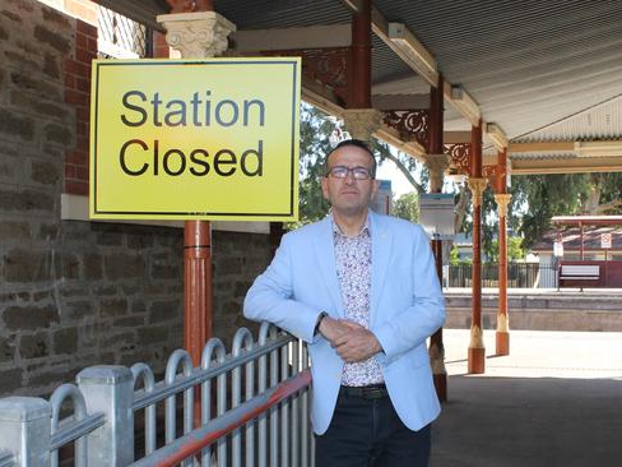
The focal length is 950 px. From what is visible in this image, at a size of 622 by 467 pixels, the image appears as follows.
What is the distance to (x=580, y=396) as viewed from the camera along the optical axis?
10710mm

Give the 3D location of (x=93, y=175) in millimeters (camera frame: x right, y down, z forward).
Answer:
(-733, -196, 3218)

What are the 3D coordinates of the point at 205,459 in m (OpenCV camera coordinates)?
(-0.30, 0.64, 2.67)

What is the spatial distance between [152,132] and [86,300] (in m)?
3.03

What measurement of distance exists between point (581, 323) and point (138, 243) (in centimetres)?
1909

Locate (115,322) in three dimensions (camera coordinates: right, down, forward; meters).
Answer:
(-1.30, 0.59, 6.33)

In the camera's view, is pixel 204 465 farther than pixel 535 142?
No

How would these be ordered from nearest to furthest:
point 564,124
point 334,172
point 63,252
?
point 334,172, point 63,252, point 564,124

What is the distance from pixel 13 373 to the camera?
530 centimetres

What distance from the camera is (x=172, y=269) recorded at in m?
7.14

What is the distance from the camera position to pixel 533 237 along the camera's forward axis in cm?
3823

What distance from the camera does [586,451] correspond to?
24.9 ft

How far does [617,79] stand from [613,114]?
2419 mm

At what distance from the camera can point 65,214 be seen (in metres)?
5.84

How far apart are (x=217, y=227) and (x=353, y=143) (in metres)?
4.97

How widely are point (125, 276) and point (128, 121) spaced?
3.37 meters

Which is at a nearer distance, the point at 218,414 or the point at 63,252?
the point at 218,414

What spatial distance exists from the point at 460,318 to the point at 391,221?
22024mm

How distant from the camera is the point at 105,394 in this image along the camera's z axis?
6.97 feet

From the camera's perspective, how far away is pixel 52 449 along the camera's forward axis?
1.86 metres

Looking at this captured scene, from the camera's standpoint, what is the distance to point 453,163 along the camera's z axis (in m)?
14.3

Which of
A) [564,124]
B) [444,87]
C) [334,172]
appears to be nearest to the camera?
[334,172]
